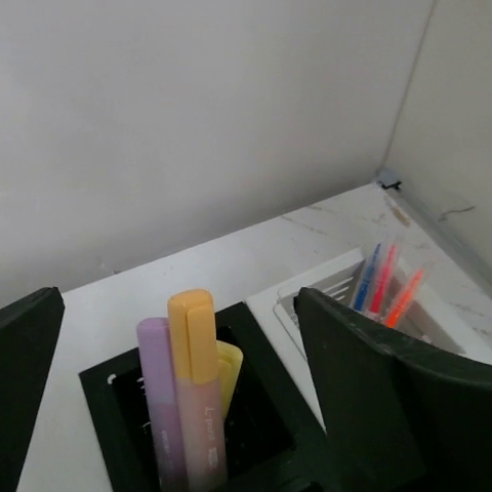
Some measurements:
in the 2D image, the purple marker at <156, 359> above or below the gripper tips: below
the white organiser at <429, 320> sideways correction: right by 0.145 metres
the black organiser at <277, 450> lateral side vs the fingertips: right
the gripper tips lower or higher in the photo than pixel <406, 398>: higher
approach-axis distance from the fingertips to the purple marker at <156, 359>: 0.007 metres
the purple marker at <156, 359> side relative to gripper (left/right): left
